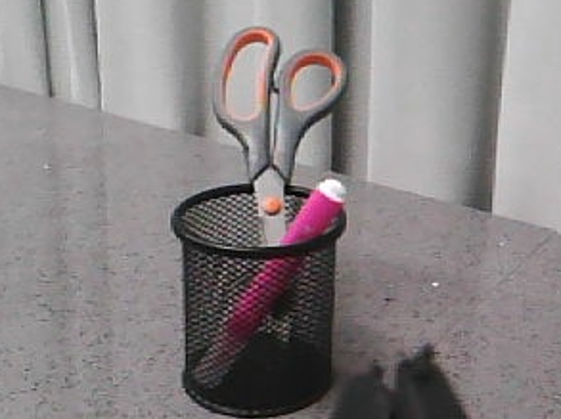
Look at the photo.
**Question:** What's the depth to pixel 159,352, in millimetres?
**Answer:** 546mm

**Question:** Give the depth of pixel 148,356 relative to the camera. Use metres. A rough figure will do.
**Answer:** 0.54m

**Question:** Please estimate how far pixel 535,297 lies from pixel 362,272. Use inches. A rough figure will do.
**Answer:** 5in

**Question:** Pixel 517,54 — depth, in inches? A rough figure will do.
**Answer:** 27in

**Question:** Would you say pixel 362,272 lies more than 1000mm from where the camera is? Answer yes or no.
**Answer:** no

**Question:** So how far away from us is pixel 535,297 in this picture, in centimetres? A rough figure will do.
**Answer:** 61cm

